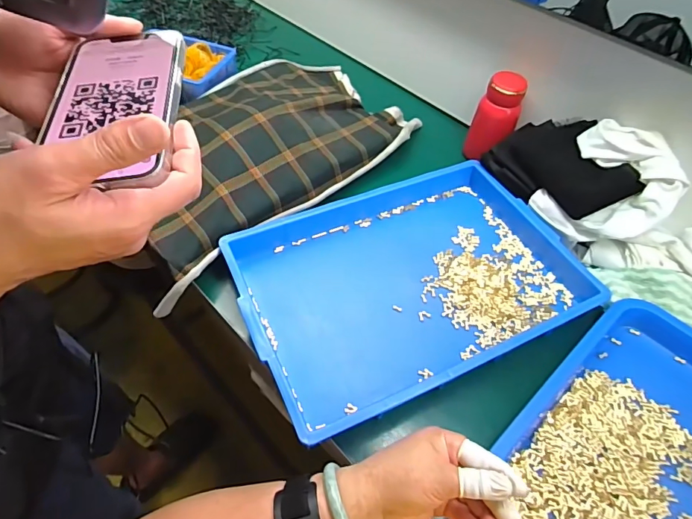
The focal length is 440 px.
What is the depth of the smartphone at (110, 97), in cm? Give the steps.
Edges: (112, 38), (111, 188)
True span parallel to the image plane ≈ 9.0 cm
Span in the image = √((112 - 111)² + (188 - 38)²) = 150 px
Distance from the camera = focal length · true span / span in the image = 440 · 9.0 / 150 = 26.4 cm
